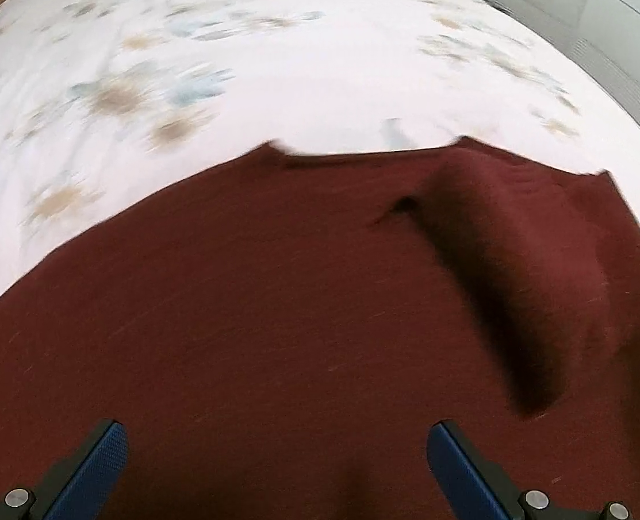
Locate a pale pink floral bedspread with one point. (170, 46)
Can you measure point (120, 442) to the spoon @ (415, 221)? This photo doesn't show any spoon.
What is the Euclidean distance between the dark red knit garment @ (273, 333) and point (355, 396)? Roughly 5.2 centimeters
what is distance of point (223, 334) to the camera Roughly 17.1 centimeters
